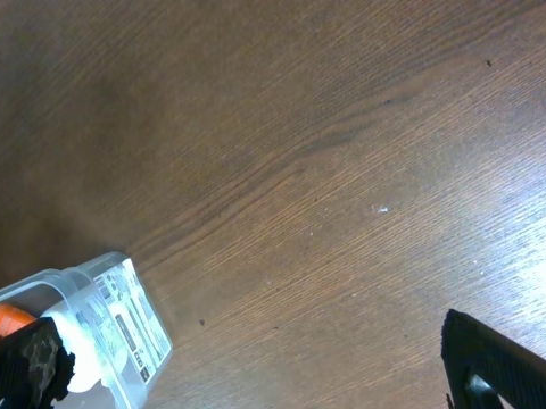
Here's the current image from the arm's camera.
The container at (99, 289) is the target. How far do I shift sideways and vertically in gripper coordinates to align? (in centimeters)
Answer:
10 cm to the left and 10 cm down
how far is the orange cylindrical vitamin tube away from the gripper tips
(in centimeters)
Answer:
Roughly 34 cm
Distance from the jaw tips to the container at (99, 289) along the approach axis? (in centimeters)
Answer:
Roughly 15 cm
